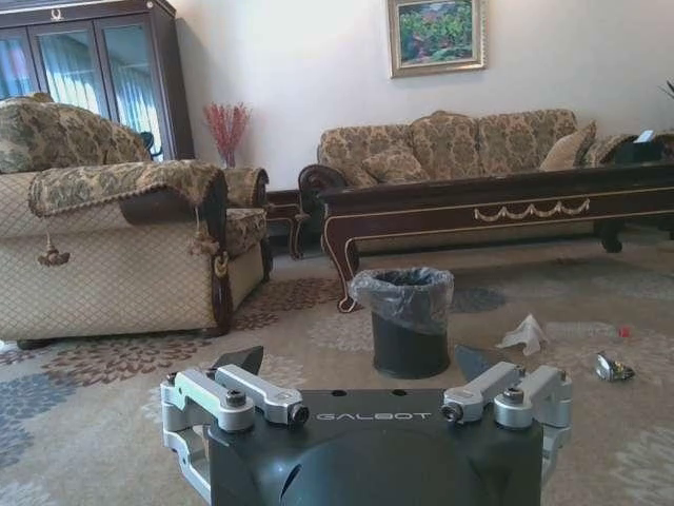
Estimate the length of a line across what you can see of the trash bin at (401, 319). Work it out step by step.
Physical size ≈ 33.7 cm
Opposite edges: (401, 270), (401, 377)
Size in the image = 377 − 270 = 107 px
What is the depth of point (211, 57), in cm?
366.4
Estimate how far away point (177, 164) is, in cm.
137.1
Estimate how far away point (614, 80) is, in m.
3.561
